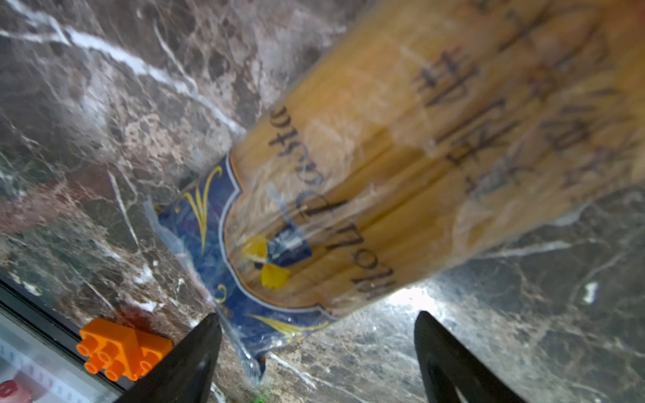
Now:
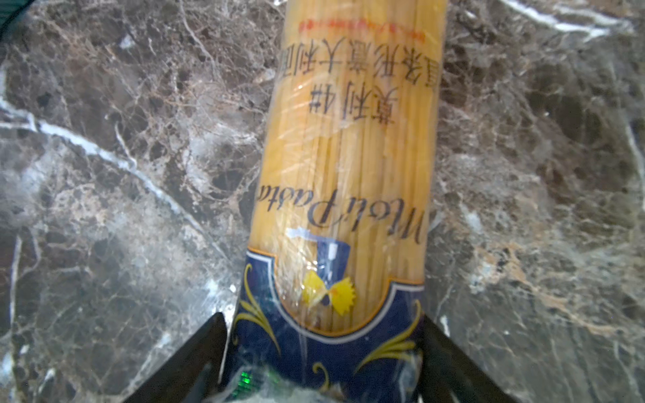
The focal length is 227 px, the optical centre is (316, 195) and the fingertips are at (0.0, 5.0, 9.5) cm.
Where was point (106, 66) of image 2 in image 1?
out of view
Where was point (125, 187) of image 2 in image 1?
[192, 119]
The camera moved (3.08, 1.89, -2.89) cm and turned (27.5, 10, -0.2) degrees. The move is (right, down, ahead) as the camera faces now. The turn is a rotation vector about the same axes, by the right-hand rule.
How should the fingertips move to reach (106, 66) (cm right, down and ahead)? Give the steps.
Match in image 1: out of view, so can't triangulate
Depth by eye ≈ 12.9 cm
Right of the camera ≈ -12.0 cm
Down from the camera ≈ -6.9 cm
Offset = (right, down, depth) − fingertips = (-12.0, -6.9, 12.9) − (0.0, 5.0, 9.5) = (-12.0, -11.9, 3.4) cm
Between the fingers? no
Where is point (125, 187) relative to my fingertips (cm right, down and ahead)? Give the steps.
Match in image 1: (192, 119)
Lens distortion: small
Without the rotation = (192, 119) rotated by (-27.5, -10, 0.2) degrees = (142, 228)
Parallax in y = 228 − 187 = 41 px
Pixels from centre = 228 − 195 = 33 px
Depth = (focal length × move down − pixels from centre × move ahead) / parallax = (227 × 1.89 − 33 × (-2.89)) / 41 = (429.03 − (-95.37)) / 41 = 524.4 / 41 = 12.8 cm
Right of the camera = (x − centre x) × depth / focal length = (125 − 316) × 12.8 / 227 = -10.8 cm
Down from the camera = (y − centre y) × depth / focal length = (187 − 195) × 12.8 / 227 = -0.5 cm
Offset = (right, down, depth) − fingertips = (-10.8, -0.5, 12.8) − (0.0, 5.0, 9.5) = (-10.8, -5.5, 3.3) cm
Between the fingers? no
